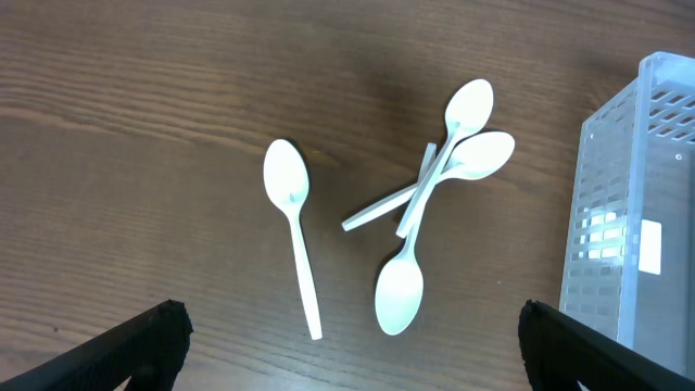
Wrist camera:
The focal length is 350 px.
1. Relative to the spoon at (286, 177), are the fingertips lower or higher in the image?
lower
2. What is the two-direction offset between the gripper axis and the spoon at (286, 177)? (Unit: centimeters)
5.4 to the left, 4.6 down
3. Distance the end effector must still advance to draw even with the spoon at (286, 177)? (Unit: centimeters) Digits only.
20.8
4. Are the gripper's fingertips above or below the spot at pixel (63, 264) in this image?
below
